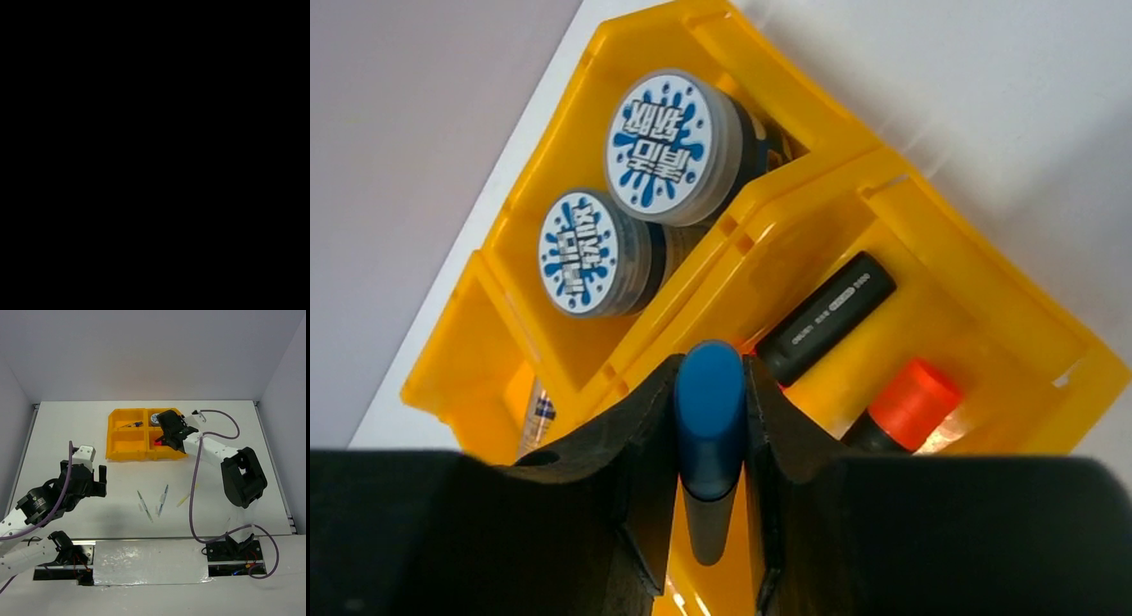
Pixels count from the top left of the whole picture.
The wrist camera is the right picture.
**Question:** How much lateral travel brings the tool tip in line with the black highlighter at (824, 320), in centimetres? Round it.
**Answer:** Right 5 cm.

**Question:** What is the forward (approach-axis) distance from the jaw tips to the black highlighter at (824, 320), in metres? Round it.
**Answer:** 0.06 m.

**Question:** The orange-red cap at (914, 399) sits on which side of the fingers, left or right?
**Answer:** Right.

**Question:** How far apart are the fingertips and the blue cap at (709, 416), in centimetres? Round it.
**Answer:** 4 cm.

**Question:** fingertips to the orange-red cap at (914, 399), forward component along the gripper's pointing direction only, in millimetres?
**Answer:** 24 mm.

